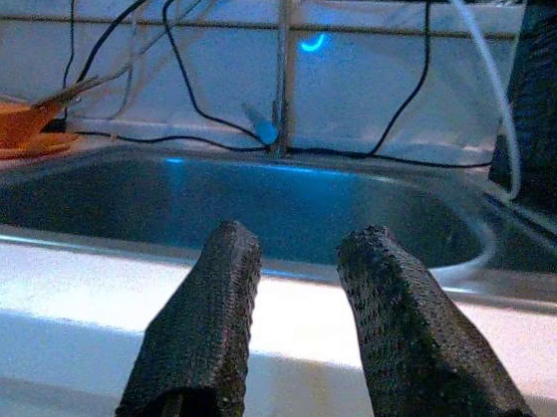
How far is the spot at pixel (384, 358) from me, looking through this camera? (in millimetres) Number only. 75
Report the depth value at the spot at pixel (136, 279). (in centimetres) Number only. 19.4
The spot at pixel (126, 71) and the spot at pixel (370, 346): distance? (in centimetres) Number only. 67.6
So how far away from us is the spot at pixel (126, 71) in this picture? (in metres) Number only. 0.651
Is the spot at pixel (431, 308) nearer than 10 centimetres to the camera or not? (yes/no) Yes.
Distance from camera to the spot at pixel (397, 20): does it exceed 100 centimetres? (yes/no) No.
